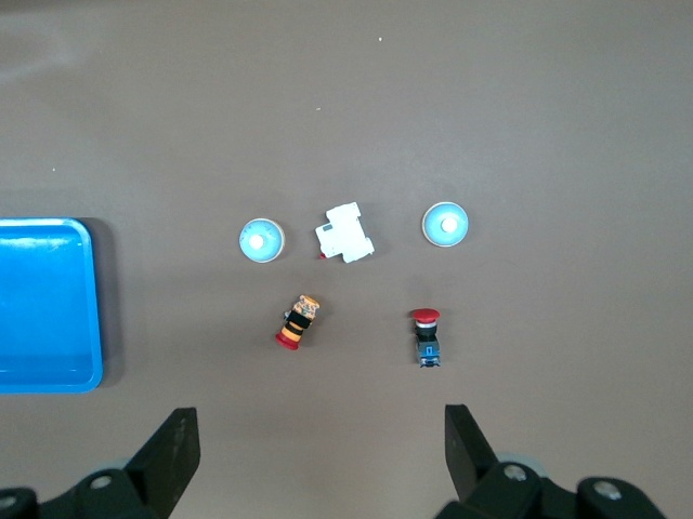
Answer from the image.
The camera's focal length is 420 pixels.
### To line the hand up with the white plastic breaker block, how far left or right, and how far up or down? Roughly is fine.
Right by 9 mm and up by 49 mm.

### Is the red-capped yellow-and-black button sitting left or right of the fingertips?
Left.

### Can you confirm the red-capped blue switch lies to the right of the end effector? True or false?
True.

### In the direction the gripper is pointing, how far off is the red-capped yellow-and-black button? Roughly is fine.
431 mm.

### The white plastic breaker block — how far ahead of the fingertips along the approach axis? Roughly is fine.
421 mm.

